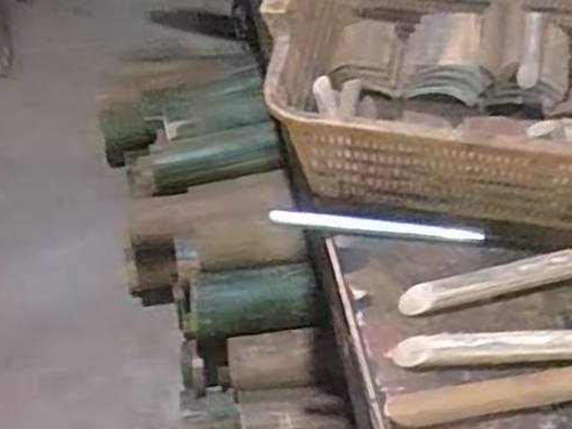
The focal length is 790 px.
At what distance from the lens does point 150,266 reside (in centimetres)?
124.6

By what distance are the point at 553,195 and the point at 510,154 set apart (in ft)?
0.209

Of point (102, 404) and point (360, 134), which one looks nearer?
point (360, 134)

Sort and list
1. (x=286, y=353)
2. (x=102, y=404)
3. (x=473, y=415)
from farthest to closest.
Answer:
(x=102, y=404) → (x=286, y=353) → (x=473, y=415)

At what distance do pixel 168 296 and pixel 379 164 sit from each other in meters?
0.684

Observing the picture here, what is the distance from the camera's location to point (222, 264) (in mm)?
1187

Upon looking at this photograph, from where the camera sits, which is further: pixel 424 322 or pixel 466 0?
pixel 466 0

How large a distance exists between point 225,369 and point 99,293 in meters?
0.255

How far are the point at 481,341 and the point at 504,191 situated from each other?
124 millimetres

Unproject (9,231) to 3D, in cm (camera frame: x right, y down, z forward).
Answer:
(-46.1, 2.8, 130.5)

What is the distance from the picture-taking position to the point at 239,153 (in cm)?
126.8

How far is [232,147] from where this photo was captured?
1269 mm

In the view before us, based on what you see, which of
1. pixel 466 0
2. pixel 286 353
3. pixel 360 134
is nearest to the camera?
pixel 360 134

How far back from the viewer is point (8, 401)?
1.204 meters

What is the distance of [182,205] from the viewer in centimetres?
127.2

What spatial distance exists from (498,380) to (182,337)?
72.5cm

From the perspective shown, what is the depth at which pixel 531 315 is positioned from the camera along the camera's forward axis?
569 millimetres

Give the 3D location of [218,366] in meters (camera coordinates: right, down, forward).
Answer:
(-0.100, 0.225, 1.160)

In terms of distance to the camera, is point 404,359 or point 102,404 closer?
point 404,359

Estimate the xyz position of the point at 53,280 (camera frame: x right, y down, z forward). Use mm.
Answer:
(-378, 107, 1270)

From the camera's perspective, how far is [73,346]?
123.1 centimetres

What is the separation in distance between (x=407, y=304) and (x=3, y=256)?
0.906 m

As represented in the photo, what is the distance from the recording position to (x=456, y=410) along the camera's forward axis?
52.3 cm
